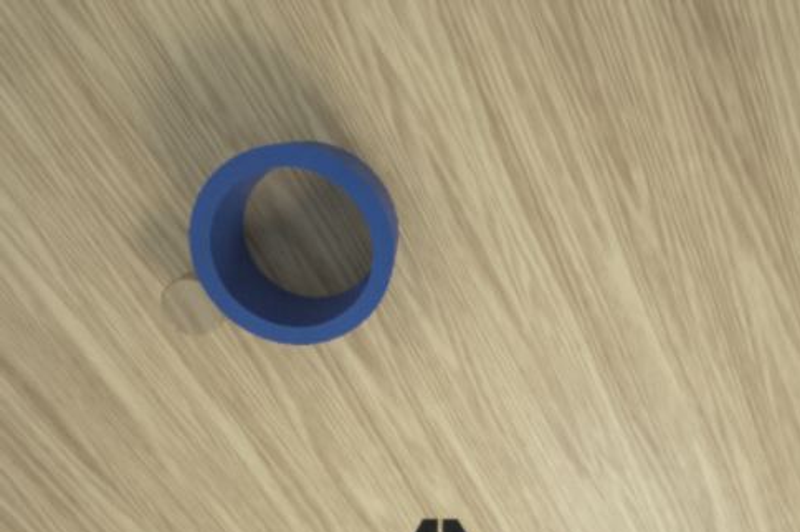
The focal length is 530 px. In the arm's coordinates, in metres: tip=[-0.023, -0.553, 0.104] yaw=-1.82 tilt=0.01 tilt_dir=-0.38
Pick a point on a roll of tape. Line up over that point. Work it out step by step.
Roll of tape: at (247, 280)
Where the gripper would land: (430, 286)
Gap right in the image ≈ -0.097 m
Gap up in the image ≈ 0.011 m
Image right, in the arm's axes = (cos(yaw), sin(yaw)) = (cos(-1.82), sin(-1.82)) = (-0.247, -0.969)
Image up, in the arm's axes = (-sin(yaw), cos(yaw)) = (0.969, -0.247)
Move = gap right × image right + gap up × image up = -0.097 × (-0.247, -0.969) + 0.011 × (0.969, -0.247) = (0.035, 0.091) m
New position = tip + move = (-0.023, -0.553) + (0.035, 0.091) = (0.012, -0.462) m
Distance to move = √(0.035² + 0.091²) = 0.097 m
Lined up before moving (within 0.02 m)? 0.097 ≥ 0.02, so no
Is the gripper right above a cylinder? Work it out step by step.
Cylinder: at (190, 306)
Where the gripper would land: (430, 286)
Gap right in the image ≈ -0.125 m
Gap up in the image ≈ -0.001 m
Image right, in the arm's axes = (cos(yaw), sin(yaw)) = (cos(-1.82), sin(-1.82)) = (-0.247, -0.969)
Image up, in the arm's axes = (-sin(yaw), cos(yaw)) = (0.969, -0.247)
Move = gap right × image right + gap up × image up = -0.125 × (-0.247, -0.969) + (-0.001) × (0.969, -0.247) = (0.030, 0.121) m
New position = tip + move = (-0.023, -0.553) + (0.030, 0.121) = (0.007, -0.432) m
Distance to move = √(0.030² + 0.121²) = 0.125 m
Lined up (within 0.02 m)? 0.125 ≥ 0.02, so no
